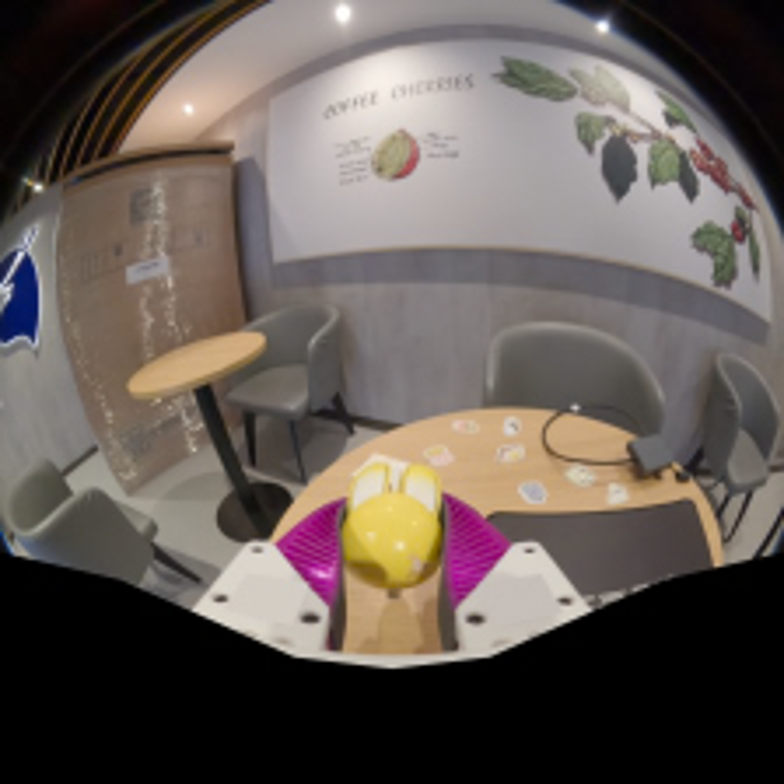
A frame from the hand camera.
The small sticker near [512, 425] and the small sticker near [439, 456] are 137 mm apart.
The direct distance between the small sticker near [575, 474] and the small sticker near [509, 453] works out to 98 mm.
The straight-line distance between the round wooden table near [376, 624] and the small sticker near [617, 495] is 306 mm.
